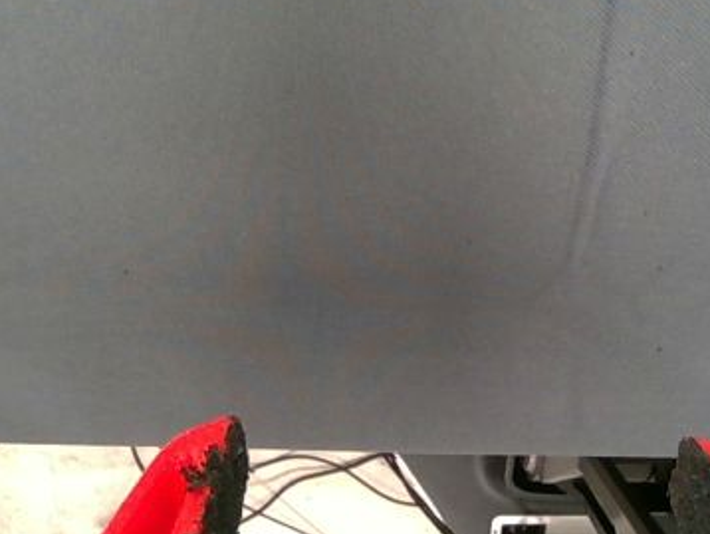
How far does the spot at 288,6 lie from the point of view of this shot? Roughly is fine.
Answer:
8 inches.
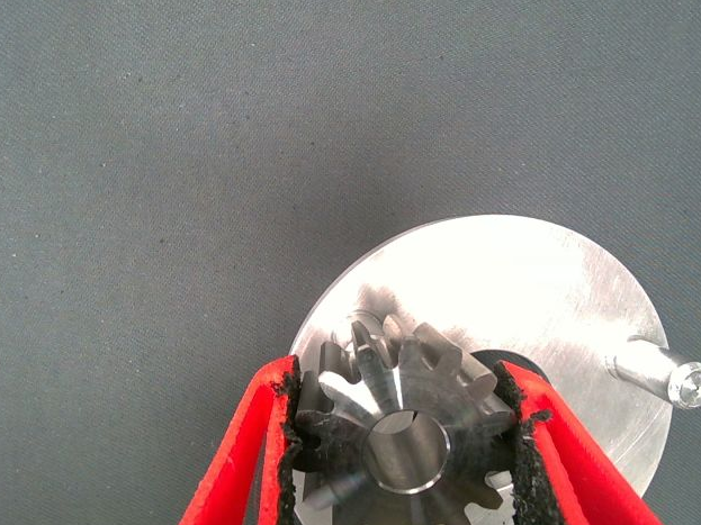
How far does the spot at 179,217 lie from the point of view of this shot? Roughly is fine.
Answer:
5 inches.
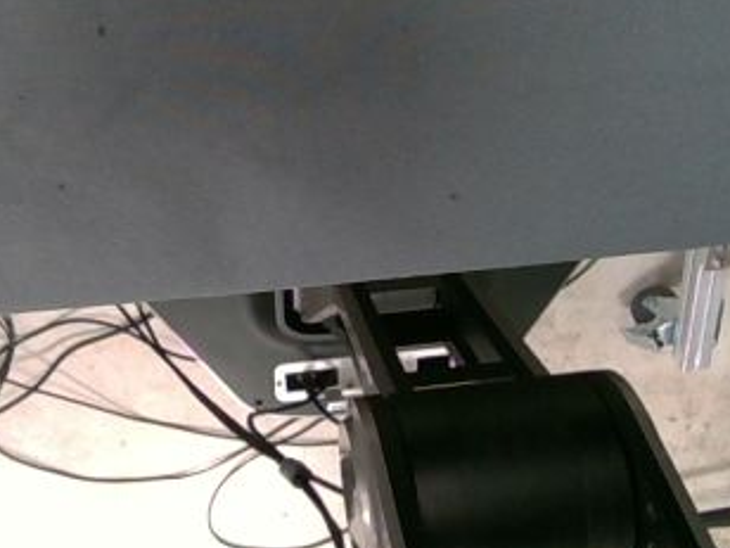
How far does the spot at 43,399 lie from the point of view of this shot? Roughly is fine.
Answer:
56 inches.
